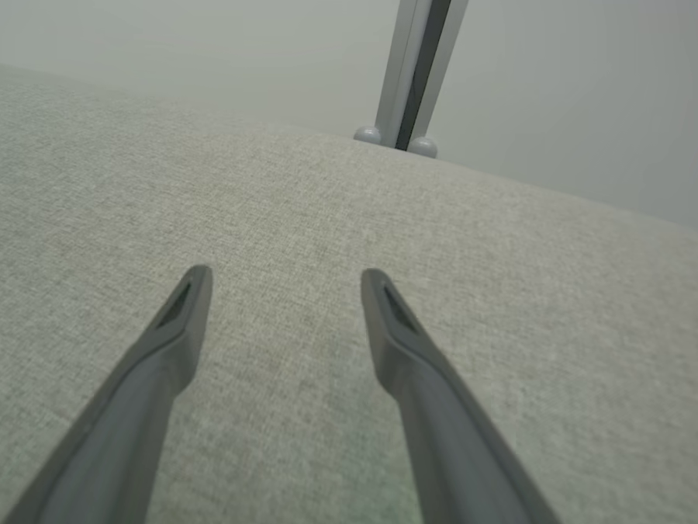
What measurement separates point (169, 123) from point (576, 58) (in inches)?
17.29

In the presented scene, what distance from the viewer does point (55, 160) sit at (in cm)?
18.2

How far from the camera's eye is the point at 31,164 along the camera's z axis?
0.175 metres

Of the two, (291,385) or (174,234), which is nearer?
(291,385)

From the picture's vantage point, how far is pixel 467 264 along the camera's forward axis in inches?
6.70

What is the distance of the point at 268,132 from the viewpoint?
24.7 centimetres

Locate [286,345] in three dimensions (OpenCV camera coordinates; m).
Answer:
(-0.021, 0.028, 0.123)

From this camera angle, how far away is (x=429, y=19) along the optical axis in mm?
461

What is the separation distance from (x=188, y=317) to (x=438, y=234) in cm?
13.3

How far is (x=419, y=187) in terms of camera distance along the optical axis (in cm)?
22.2

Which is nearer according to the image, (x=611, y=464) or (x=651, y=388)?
(x=611, y=464)

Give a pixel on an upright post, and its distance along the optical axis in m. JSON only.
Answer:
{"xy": [417, 59], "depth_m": 0.490}

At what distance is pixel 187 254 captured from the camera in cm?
14.5

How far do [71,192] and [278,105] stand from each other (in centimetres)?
43.5

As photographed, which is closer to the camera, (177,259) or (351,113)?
(177,259)

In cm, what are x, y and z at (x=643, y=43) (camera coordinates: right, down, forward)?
(30.2, -22.5, 41.8)

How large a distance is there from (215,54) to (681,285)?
1.877ft

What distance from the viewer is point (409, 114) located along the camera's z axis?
1.750ft
